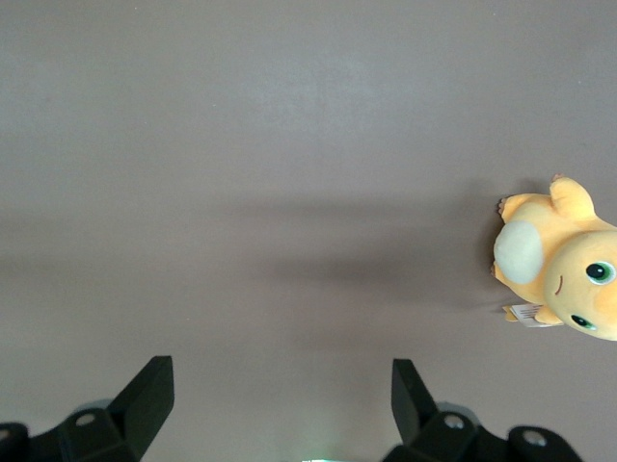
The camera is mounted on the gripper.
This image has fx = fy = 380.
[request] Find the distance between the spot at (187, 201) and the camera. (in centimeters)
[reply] Estimated at 56.7 centimeters.
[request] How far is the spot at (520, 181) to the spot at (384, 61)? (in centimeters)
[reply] That's roughly 25.4 centimeters.
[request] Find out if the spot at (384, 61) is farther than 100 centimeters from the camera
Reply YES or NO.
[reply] NO.
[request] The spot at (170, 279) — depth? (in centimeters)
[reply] It's roughly 60.4 centimeters from the lens.
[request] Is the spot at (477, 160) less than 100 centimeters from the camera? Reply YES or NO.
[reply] YES.
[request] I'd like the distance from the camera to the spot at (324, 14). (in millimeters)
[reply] About 498 millimeters.
